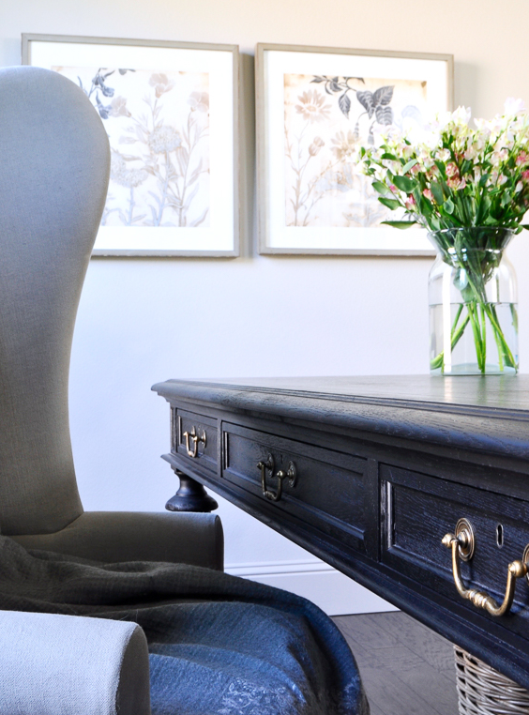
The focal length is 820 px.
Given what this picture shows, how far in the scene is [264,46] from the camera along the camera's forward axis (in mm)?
2971

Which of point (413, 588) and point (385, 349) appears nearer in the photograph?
point (413, 588)

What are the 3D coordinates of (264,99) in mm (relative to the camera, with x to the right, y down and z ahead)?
(1, -910, 2966)

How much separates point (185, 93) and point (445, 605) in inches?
98.5

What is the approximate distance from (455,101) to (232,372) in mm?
1310

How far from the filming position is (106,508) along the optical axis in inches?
111

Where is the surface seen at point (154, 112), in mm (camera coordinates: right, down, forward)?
(-383, -849, 2895)

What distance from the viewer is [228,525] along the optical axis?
291 cm

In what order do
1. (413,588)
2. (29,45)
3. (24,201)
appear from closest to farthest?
(413,588)
(24,201)
(29,45)

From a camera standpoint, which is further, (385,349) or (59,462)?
(385,349)

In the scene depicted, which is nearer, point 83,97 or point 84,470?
point 83,97

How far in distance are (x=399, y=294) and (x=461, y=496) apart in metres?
2.48

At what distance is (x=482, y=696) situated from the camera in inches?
65.5

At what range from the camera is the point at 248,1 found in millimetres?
2979

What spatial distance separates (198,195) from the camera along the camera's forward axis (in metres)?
2.92

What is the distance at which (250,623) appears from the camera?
105cm

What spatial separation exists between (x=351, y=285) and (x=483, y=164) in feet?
5.16

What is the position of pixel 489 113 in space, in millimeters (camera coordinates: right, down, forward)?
(846, -919, 3178)

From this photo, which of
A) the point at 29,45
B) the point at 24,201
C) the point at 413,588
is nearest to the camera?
the point at 413,588

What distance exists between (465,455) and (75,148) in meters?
1.02

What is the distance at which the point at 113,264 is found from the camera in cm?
287

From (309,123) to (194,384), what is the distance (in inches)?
61.8

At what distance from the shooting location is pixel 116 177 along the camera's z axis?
9.41 feet
